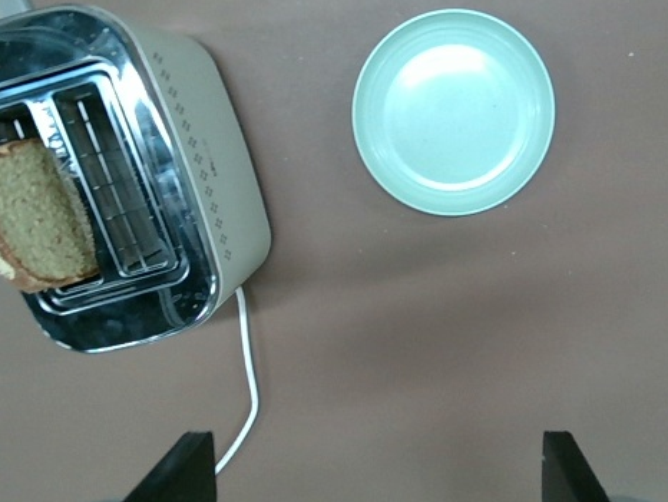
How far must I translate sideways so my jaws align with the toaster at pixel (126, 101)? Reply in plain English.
To be in line with the toaster at pixel (126, 101), the fingertips should slide 19 centimeters left.
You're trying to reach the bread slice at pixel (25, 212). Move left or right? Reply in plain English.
Relative to the gripper, the bread slice at pixel (25, 212) is on the left.
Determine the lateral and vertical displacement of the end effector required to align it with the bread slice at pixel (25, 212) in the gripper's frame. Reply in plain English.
Aligning the claw with the bread slice at pixel (25, 212) in the gripper's frame takes 26 centimeters left and 6 centimeters up.
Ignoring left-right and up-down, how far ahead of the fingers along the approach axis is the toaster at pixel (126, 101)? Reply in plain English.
The remaining forward travel before the fingers are even with the toaster at pixel (126, 101) is 24 centimeters.
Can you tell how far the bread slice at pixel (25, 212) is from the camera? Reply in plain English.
The bread slice at pixel (25, 212) lies at roughly 38 centimeters from the camera.
